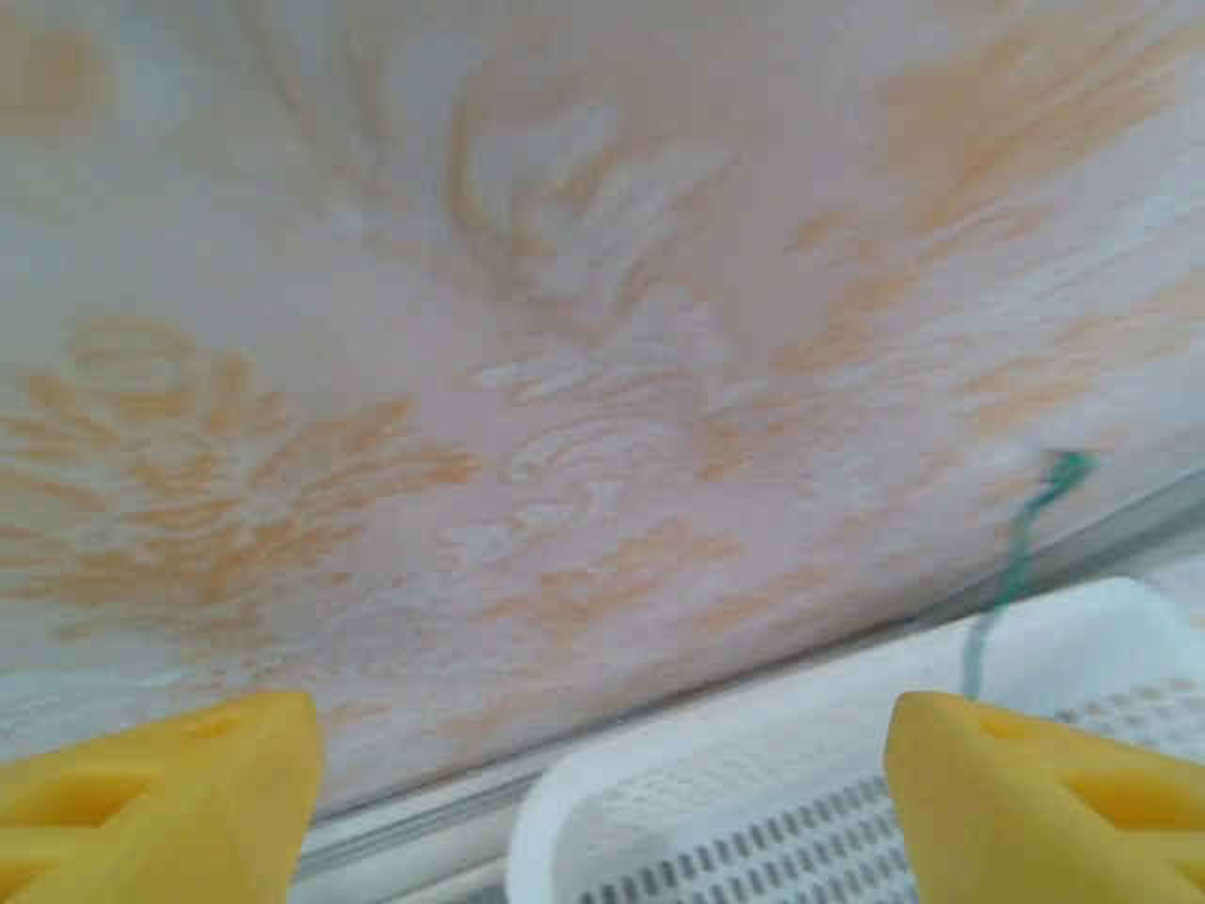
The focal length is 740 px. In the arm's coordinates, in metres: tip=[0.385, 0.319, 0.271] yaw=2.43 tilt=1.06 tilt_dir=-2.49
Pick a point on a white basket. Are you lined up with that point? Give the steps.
White basket: pixel (791, 803)
Going straight down, the gripper lands at: (395, 867)
Error right in the image ≈ 0.179 m
Error up in the image ≈ 0.029 m
Image right, in the arm's axes = (cos(yaw), sin(yaw)) = (cos(2.43), sin(2.43)) = (-0.757, 0.653)
Image up, in the arm's axes = (-sin(yaw), cos(yaw)) = (-0.653, -0.757)
Move = error right × image right + error up × image up = 0.179 × (-0.757, 0.653) + 0.029 × (-0.653, -0.757) = (-0.154, 0.095) m
Target = tip + move = (0.385, 0.319) + (-0.154, 0.095) = (0.231, 0.414) m
Length of the move = √((-0.154)² + 0.095²) = 0.181 m
Lined up (within 0.02 m)? 0.181 ≥ 0.02, so no
